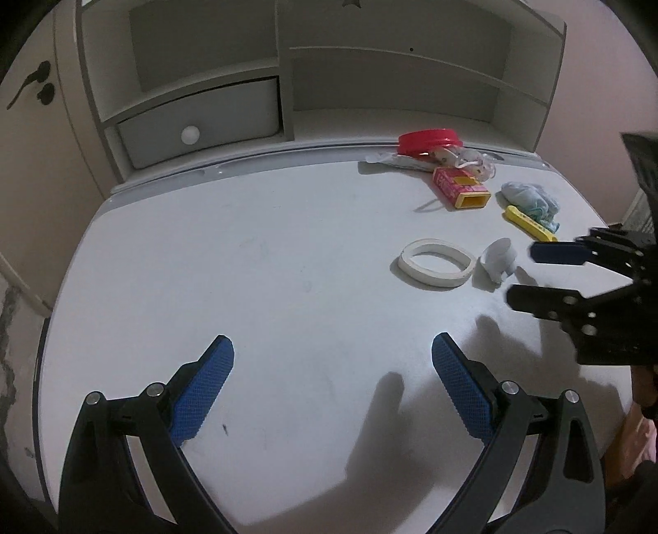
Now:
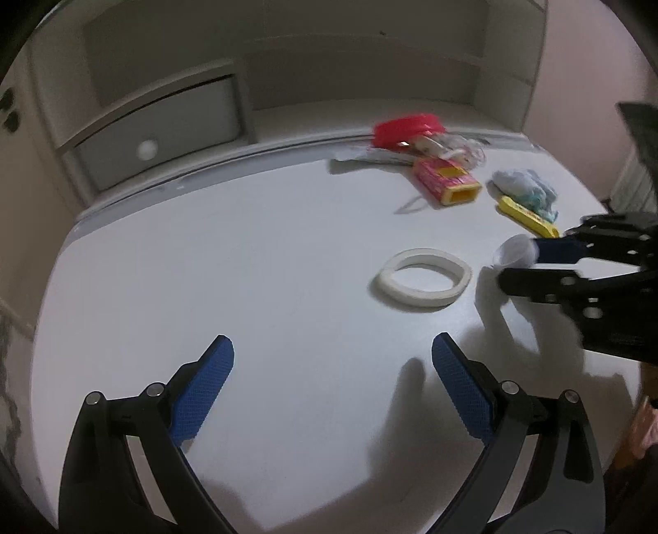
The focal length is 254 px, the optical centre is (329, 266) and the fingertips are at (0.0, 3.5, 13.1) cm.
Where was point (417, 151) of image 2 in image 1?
[436, 161]
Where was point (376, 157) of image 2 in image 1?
[401, 163]
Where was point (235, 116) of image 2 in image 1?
[276, 114]
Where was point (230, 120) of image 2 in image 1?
[271, 118]
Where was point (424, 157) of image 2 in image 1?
[442, 166]
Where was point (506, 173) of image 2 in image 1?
[513, 185]
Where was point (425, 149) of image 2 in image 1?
[444, 159]
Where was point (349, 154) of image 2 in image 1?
[377, 158]
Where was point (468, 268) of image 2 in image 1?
[473, 258]
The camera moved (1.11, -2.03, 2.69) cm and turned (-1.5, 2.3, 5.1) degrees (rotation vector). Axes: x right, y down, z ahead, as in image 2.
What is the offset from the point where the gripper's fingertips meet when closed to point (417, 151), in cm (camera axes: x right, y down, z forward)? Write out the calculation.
Same point in image 1: (436, 161)
Lens distortion: too large to triangulate
Estimated depth: about 21.0 cm
Right of the camera: about 8.2 cm
Down from the camera: about -10.8 cm
From the fingertips = (right, down, depth) - fingertips = (8.2, -10.8, 21.0) - (0.0, 3.5, 13.1) = (8.2, -14.3, 7.9) cm
If I closed now, would that point be between the fingertips? no
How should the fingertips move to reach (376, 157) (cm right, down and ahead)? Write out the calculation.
Same point in image 1: (401, 163)
Lens distortion: small
Without the rotation = (401, 163) rotated by (1.5, -2.3, -5.1) degrees = (381, 151)
Parallax in y = 151 - 157 = -6 px, too small to triangulate
Estimated depth: about 21.8 cm
Right of the camera: about 4.4 cm
Down from the camera: about -10.2 cm
From the fingertips = (right, down, depth) - fingertips = (4.4, -10.2, 21.8) - (0.0, 3.5, 13.1) = (4.4, -13.7, 8.7) cm
If I closed now, would that point be between the fingertips? no
